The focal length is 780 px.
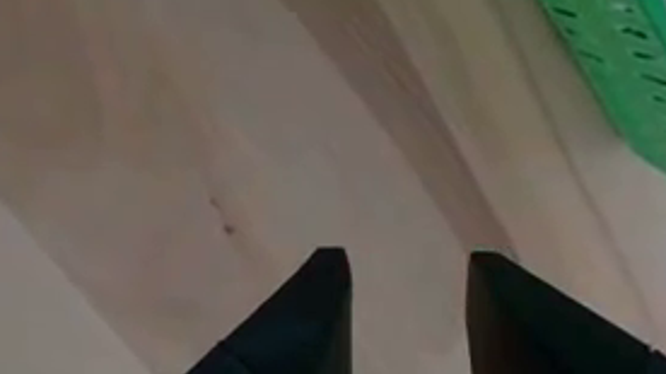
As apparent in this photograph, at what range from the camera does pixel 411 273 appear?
20.6cm

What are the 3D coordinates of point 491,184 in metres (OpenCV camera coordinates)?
(0.042, -0.001, 0.209)

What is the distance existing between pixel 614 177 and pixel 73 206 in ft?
0.482

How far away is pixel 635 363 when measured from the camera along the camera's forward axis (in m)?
0.072

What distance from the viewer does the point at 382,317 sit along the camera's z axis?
8.09 inches

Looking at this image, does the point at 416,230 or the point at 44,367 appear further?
the point at 416,230

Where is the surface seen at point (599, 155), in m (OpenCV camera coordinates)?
(0.075, -0.009, 0.221)

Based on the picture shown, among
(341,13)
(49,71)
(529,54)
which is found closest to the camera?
(49,71)

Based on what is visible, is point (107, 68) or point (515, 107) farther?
point (515, 107)

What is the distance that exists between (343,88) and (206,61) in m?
0.034

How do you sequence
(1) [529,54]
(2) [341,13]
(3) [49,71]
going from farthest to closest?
(1) [529,54]
(2) [341,13]
(3) [49,71]

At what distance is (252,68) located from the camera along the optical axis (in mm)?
175

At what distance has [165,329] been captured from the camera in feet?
0.602

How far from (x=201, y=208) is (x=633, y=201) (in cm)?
12.8

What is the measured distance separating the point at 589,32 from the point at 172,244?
4.29 inches

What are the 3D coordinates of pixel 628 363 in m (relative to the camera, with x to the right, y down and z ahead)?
(0.027, 0.016, 0.072)

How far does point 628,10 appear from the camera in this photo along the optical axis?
160 millimetres

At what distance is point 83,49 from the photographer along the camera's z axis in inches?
6.32

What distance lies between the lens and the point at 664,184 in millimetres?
233

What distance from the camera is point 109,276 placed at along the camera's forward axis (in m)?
0.175

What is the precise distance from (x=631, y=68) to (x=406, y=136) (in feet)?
0.180
